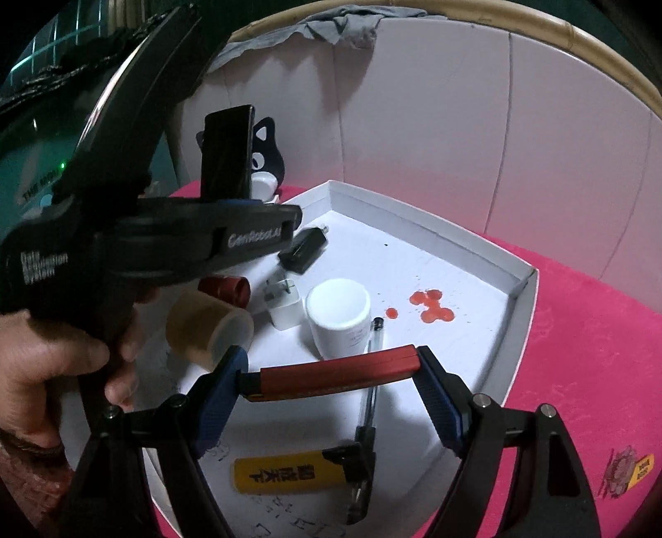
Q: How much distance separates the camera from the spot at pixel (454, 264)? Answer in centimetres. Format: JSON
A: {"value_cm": 23.2}
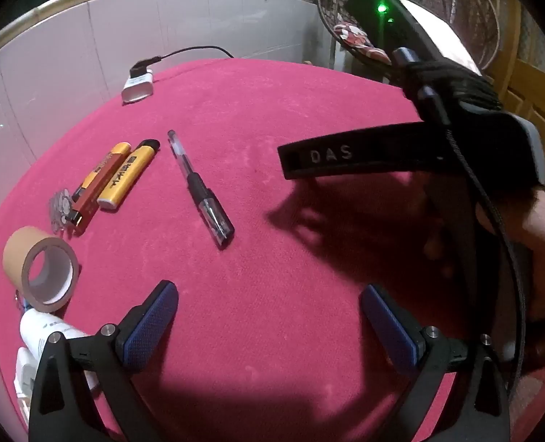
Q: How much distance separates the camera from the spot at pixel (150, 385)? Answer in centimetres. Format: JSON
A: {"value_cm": 7.8}
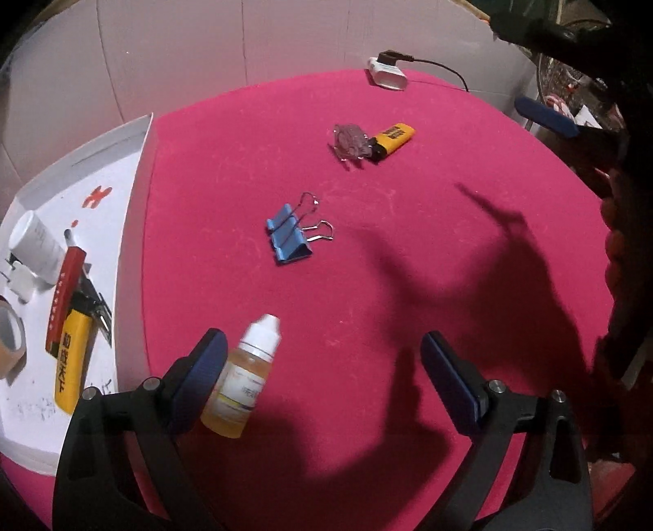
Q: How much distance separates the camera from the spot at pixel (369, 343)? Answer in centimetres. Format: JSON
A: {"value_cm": 12.5}
